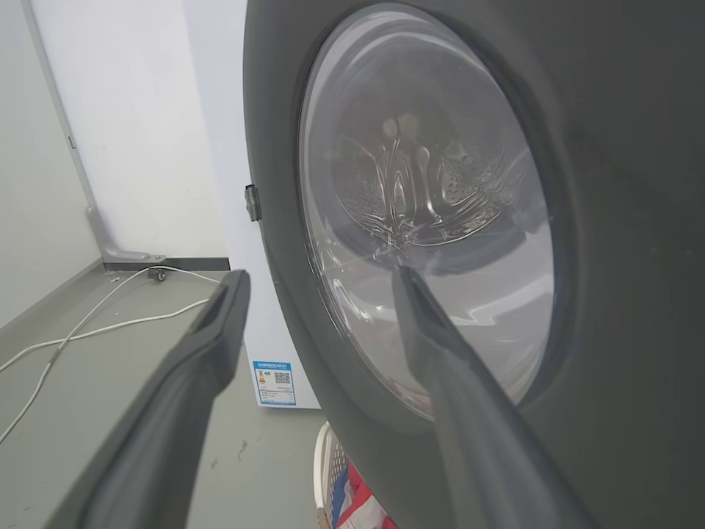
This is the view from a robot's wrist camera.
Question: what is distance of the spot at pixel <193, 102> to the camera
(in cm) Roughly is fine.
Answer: Around 95 cm.

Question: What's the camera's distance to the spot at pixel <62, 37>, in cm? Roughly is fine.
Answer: Around 89 cm.

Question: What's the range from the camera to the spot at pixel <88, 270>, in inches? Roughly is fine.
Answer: Roughly 45 in.

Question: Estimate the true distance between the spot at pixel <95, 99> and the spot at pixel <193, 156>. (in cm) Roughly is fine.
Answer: I'd say 32 cm.

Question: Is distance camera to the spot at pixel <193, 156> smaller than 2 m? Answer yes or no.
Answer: Yes.

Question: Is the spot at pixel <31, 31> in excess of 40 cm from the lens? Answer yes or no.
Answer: Yes.

